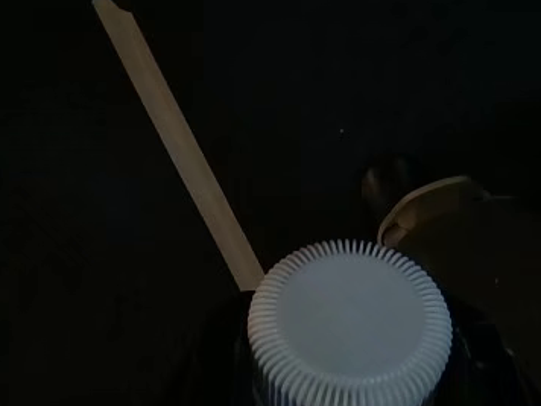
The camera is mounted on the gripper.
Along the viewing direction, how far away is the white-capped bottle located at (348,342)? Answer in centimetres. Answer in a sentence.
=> The distance from the camera to the white-capped bottle located at (348,342) is 7.6 centimeters.
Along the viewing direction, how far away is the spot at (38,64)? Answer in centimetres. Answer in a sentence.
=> The distance from the camera to the spot at (38,64) is 59.7 centimeters.
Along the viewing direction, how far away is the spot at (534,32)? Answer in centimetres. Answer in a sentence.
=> The distance from the camera to the spot at (534,32) is 53.9 centimeters.
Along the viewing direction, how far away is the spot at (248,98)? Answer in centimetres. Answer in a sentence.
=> The distance from the camera to the spot at (248,98) is 56.8 centimeters.
